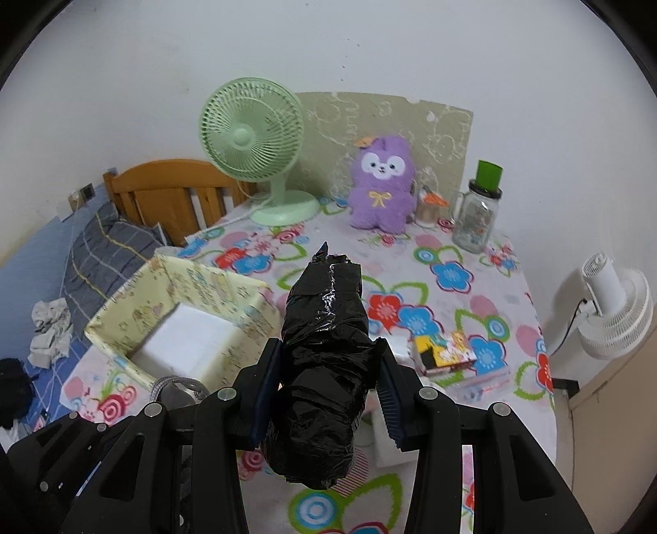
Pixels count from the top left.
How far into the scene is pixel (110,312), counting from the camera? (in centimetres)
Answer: ~23.4 cm
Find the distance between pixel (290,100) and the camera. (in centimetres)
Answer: ~34.5 cm
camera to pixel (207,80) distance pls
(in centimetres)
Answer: ~50.1 cm
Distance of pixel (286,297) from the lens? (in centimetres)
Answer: ~37.9 cm
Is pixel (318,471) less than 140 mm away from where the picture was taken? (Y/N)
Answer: Y
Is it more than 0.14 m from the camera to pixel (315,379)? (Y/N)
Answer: N
